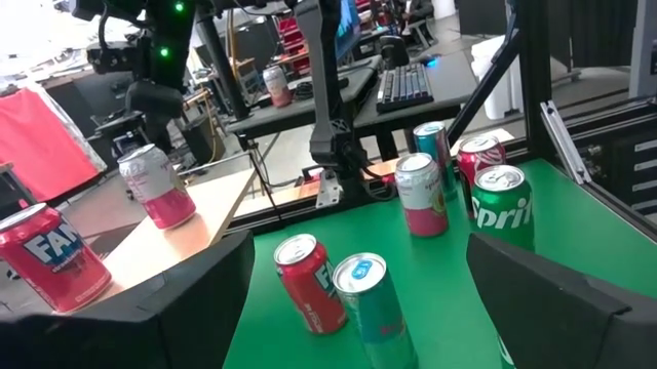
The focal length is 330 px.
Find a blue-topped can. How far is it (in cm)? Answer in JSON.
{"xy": [361, 276], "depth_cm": 30.7}
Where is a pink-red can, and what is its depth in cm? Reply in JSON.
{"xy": [147, 170], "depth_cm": 47.2}
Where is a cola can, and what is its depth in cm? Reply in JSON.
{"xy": [46, 252], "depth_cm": 35.5}
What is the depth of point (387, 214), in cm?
62.7
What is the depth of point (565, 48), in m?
2.923
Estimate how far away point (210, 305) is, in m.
0.077
